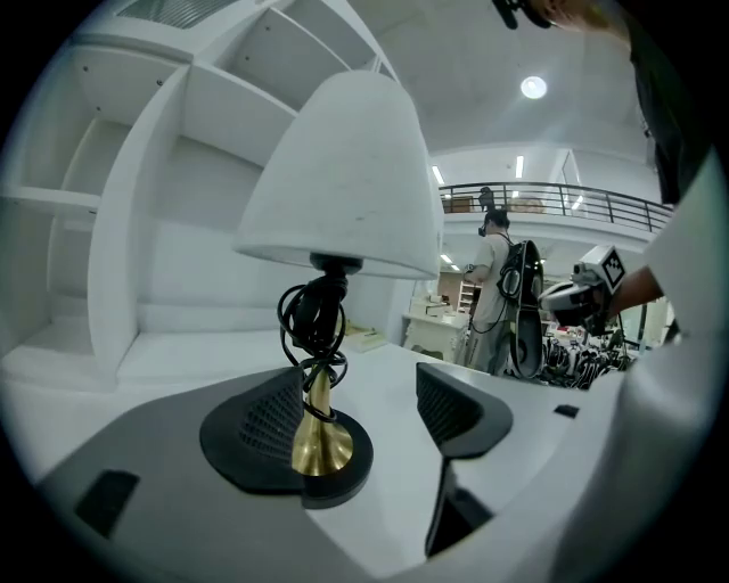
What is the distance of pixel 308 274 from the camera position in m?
0.605

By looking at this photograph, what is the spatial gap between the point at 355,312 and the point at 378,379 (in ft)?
1.277

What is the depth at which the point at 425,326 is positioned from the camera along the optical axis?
3.981 ft

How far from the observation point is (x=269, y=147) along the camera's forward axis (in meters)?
0.317

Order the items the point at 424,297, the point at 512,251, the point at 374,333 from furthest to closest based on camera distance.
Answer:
the point at 424,297, the point at 512,251, the point at 374,333

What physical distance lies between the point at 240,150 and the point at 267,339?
1.661 ft

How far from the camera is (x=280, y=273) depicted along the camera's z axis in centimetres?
52.2

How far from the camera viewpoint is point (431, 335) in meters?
1.180

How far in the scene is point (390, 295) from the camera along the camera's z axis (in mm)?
623

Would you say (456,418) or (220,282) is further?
(220,282)

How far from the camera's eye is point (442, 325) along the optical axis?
113.3cm

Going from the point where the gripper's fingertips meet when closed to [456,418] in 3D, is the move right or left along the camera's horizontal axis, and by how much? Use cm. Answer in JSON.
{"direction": "right", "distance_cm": 3.0}

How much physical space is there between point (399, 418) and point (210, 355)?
0.365 m

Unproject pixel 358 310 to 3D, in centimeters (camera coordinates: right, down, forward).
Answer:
(-2.4, 8.6, 70.3)

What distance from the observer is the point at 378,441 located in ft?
0.575

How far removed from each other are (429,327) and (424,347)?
16.4 cm

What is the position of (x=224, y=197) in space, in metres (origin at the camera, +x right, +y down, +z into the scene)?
(-0.370, -0.246, 0.351)

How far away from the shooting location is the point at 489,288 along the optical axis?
974mm

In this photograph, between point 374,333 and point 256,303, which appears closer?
point 256,303

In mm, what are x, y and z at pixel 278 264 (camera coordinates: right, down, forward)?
(-272, -79, 511)

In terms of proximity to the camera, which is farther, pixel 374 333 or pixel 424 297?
pixel 424 297

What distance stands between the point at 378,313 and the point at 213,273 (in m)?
0.547

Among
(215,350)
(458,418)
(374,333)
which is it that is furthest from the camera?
(374,333)

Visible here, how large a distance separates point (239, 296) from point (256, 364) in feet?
0.784

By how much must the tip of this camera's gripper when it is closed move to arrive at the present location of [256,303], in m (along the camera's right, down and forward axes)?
(-0.331, -0.011, 0.360)

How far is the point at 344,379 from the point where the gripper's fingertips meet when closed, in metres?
0.243

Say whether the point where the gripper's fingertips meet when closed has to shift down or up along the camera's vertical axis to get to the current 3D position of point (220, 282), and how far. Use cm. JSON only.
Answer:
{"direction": "up", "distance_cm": 7.1}
